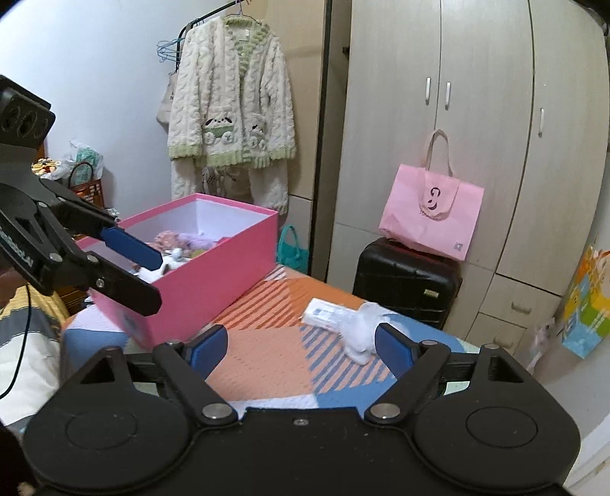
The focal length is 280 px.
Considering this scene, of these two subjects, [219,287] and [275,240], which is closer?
[219,287]

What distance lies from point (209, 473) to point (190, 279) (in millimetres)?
311

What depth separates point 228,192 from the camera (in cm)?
155.2

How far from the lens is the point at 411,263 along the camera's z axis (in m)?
0.880

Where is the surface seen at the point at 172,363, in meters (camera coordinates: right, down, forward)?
(-0.039, 0.030, 0.077)

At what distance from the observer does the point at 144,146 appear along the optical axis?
4.325 ft

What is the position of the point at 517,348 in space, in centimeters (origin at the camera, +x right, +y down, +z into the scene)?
(93.6, 36.1, 92.5)

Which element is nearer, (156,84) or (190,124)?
(190,124)

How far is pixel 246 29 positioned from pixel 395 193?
2.974ft

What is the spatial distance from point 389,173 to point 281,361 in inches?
34.50

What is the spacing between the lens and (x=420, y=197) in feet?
2.878

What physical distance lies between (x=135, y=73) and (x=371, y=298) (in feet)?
5.228

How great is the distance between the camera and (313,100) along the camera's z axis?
3.692 ft

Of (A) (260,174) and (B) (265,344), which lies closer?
(B) (265,344)

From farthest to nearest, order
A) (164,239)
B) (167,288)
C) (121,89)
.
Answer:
(121,89) > (164,239) > (167,288)

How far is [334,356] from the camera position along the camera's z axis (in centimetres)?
35.1

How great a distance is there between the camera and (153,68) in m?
1.115

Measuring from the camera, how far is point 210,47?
784 mm

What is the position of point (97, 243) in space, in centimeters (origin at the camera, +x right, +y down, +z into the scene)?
(-32.2, -3.4, 36.7)

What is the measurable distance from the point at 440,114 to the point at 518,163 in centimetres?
32.4

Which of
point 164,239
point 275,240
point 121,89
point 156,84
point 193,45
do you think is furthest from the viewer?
point 156,84

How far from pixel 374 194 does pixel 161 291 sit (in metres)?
0.937

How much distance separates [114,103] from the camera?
1060 mm
